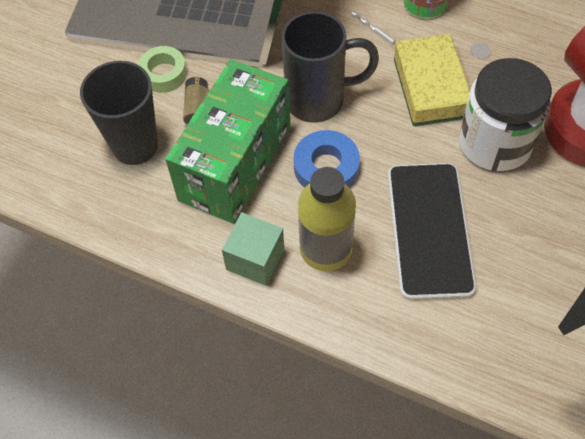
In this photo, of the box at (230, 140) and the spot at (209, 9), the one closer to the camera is the box at (230, 140).
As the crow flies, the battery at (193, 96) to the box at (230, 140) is 0.122 m.
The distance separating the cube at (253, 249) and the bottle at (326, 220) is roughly 0.086 m.
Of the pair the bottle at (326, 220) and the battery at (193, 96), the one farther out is the battery.
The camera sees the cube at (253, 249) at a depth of 0.784 m.
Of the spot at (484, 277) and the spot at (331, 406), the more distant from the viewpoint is the spot at (331, 406).
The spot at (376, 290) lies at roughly 0.808 m from the camera.
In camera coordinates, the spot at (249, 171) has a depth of 0.830 m.
